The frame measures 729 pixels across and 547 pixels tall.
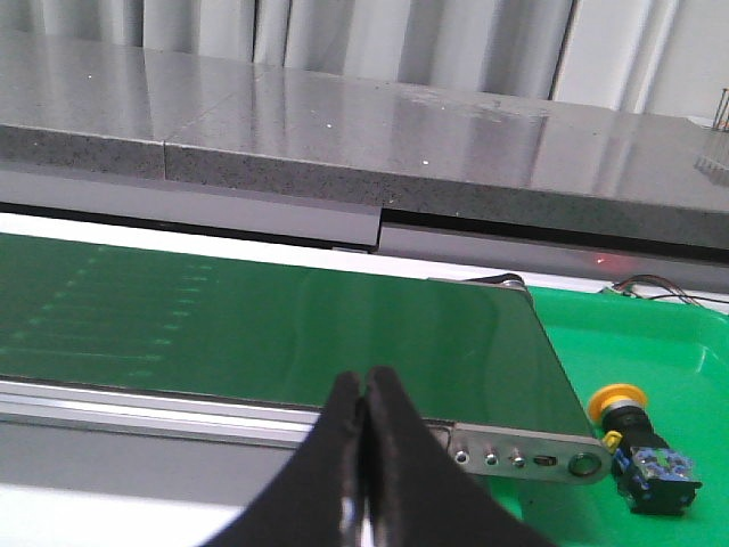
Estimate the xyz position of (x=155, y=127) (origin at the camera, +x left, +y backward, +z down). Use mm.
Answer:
(219, -602, -142)

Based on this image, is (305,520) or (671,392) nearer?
(305,520)

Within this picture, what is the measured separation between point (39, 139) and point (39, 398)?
372 millimetres

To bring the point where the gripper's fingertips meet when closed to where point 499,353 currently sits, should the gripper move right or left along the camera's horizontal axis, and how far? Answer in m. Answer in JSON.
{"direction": "right", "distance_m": 0.081}

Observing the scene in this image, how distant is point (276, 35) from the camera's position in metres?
1.080

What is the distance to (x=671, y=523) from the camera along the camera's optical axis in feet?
1.062

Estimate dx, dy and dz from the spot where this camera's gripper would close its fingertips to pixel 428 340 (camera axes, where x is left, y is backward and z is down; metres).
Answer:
(-0.039, -0.227, 0.017)

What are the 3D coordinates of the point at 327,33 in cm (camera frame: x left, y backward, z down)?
(6.6, -110.7, -44.5)

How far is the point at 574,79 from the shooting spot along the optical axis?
1.133m

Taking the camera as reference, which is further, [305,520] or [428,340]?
[428,340]

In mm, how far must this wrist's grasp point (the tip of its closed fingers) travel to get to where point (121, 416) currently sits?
206

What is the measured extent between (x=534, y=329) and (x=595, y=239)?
0.945ft

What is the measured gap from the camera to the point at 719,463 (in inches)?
14.82

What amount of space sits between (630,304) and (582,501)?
22.9 cm

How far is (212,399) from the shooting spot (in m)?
0.277

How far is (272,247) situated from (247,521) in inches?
21.21

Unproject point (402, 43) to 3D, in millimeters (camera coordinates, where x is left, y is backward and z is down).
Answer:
(-79, -1070, -411)

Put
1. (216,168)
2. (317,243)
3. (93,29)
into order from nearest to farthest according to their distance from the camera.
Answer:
(216,168) < (317,243) < (93,29)

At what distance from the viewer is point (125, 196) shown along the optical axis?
585mm

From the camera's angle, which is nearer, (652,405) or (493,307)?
(493,307)

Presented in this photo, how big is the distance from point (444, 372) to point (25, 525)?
227mm

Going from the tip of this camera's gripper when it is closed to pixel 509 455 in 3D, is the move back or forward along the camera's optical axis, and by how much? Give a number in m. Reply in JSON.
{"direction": "forward", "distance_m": 0.160}

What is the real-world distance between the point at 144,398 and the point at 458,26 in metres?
1.029

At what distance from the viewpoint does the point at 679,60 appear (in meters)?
1.110

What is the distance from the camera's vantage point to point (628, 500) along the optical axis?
0.334 m

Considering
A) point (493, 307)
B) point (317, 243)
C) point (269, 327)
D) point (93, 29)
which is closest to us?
point (269, 327)

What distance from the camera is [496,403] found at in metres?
0.295
